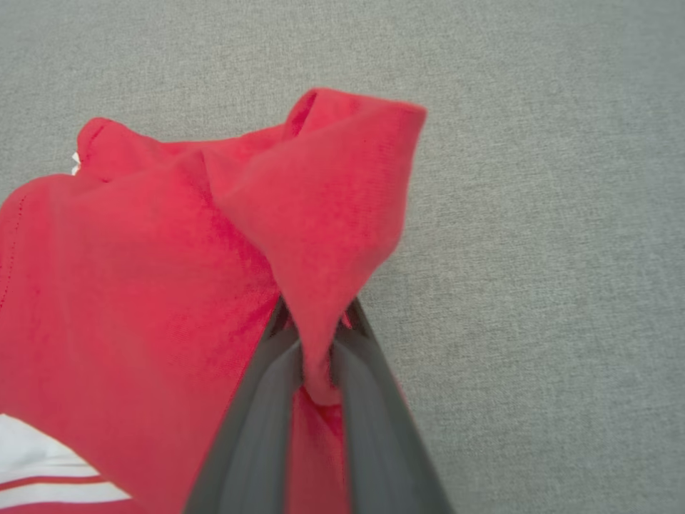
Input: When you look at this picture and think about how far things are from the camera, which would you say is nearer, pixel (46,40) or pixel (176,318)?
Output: Pretty sure it's pixel (176,318).
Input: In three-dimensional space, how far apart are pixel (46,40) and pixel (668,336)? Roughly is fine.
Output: About 0.43 m.
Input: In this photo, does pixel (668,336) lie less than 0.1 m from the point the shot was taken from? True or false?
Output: false
